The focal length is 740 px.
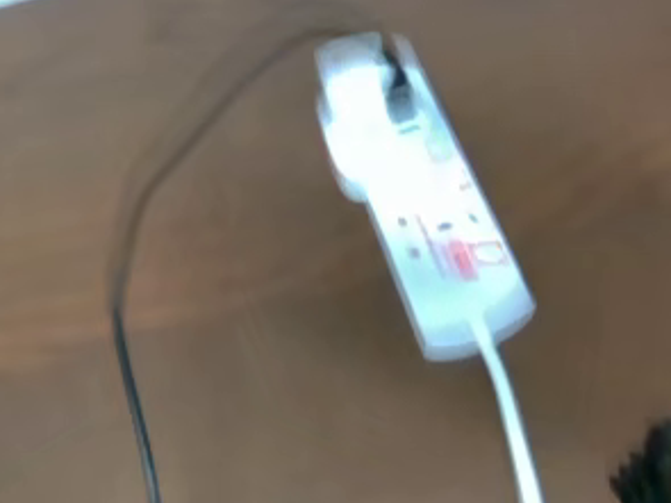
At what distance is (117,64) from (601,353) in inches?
15.81

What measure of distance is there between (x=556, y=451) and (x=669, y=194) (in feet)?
0.59

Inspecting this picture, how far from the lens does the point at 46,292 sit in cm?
46.6

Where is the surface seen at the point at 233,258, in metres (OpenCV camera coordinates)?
(-0.067, 0.004, 0.471)

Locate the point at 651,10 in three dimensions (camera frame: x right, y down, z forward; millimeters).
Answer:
(221, -171, 553)

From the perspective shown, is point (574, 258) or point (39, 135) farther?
point (39, 135)

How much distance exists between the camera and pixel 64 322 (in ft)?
1.49

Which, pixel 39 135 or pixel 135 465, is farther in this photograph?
pixel 39 135

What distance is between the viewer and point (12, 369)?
0.44 meters

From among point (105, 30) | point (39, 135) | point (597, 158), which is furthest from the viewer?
point (105, 30)

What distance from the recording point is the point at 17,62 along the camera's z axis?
0.58m

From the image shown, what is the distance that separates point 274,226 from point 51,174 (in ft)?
0.57

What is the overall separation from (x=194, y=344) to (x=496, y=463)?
18.1 centimetres

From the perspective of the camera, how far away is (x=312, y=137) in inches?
20.28

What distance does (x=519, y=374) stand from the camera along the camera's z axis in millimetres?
422

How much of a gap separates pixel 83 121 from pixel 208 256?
6.37 inches

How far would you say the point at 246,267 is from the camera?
0.47 meters

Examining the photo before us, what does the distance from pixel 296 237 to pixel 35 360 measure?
0.598ft

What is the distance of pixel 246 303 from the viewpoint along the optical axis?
17.87 inches

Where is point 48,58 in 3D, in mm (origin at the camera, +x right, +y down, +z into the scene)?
(-235, -159, 576)

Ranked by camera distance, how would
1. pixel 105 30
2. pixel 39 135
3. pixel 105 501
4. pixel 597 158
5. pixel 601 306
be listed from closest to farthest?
pixel 105 501
pixel 601 306
pixel 597 158
pixel 39 135
pixel 105 30

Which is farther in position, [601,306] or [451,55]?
[451,55]

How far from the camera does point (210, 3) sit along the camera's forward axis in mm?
593
